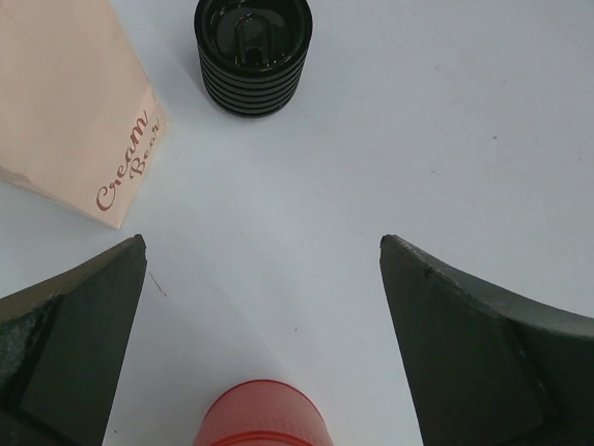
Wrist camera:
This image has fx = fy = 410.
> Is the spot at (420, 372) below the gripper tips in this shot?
yes
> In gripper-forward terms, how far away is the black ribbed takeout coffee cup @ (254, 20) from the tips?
238 mm
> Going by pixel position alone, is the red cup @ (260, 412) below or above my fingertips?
below
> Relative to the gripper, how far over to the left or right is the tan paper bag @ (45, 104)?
left by 113 mm
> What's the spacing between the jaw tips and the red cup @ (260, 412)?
134 mm
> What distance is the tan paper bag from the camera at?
210 mm
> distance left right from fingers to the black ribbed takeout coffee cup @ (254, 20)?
left by 6 mm
